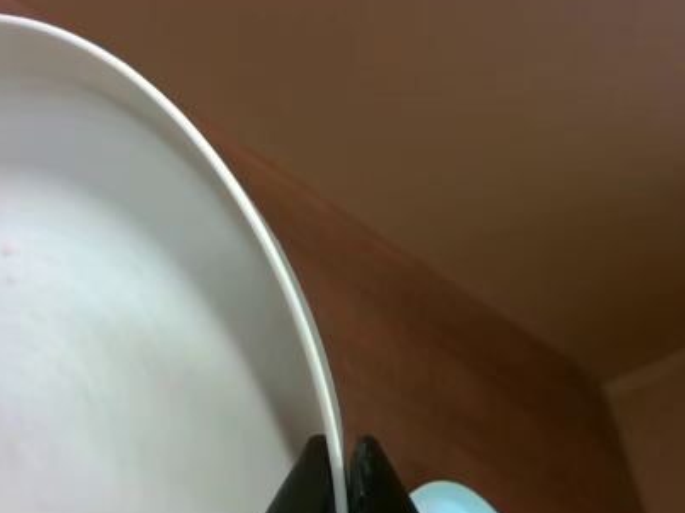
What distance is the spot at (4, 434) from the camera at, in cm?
around 13.5 centimeters
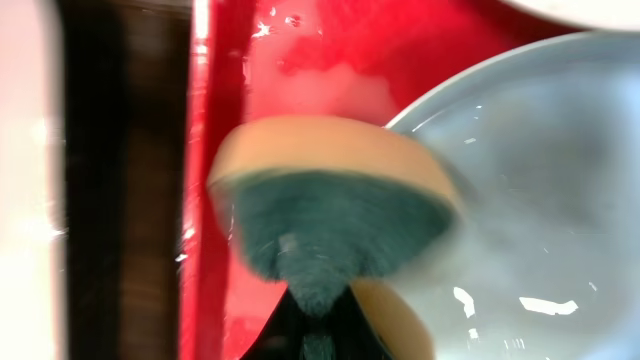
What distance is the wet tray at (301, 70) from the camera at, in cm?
around 11.7 centimeters
